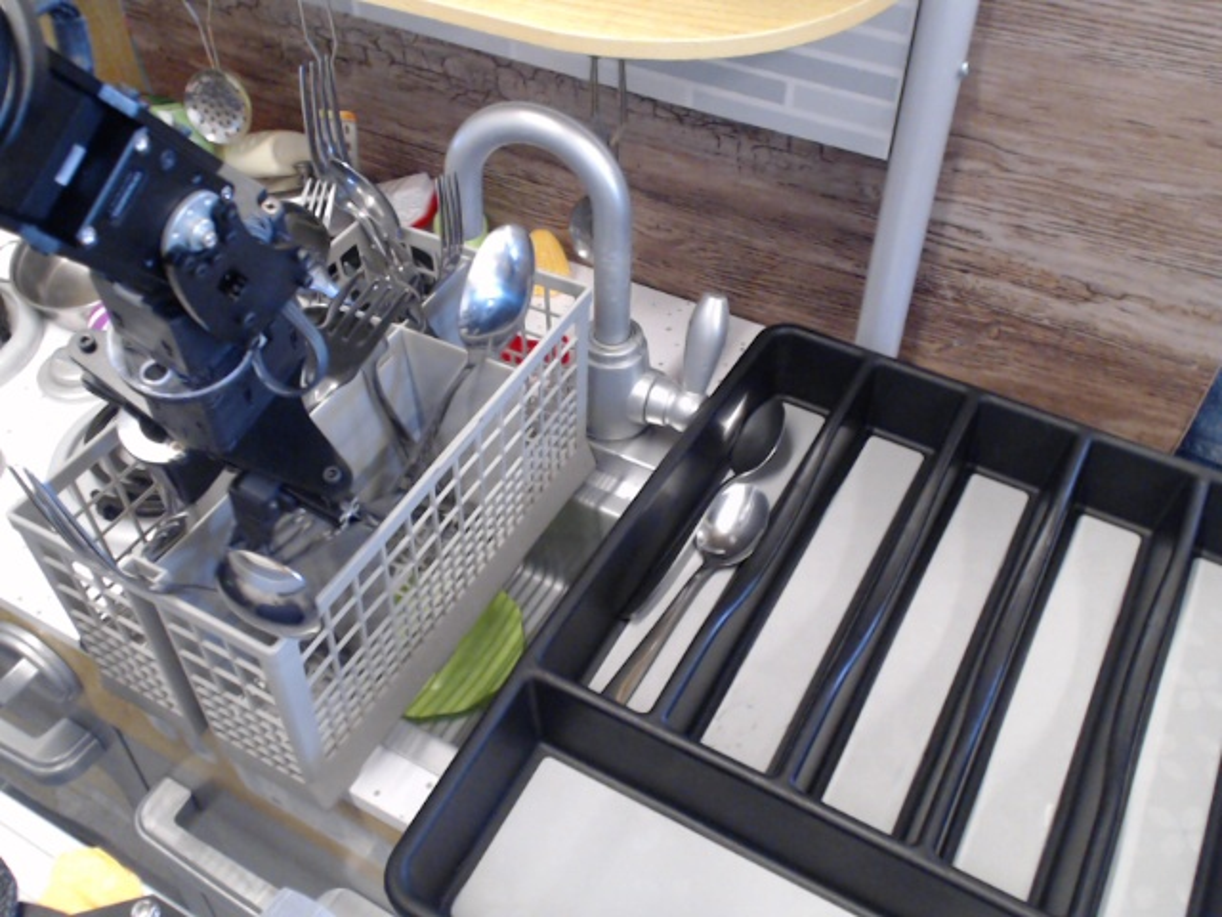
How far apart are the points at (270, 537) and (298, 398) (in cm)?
5.9
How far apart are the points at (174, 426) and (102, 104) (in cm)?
14.4
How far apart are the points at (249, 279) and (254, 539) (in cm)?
13.9
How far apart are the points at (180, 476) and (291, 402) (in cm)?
6.5
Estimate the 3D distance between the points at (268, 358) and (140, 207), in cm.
10.7
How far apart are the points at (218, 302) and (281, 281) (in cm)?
2.8
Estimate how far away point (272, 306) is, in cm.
31.8
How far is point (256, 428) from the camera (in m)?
0.366
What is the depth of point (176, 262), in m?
0.263
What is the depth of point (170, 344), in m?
0.305
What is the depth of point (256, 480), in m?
0.374
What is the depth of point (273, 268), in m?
0.307
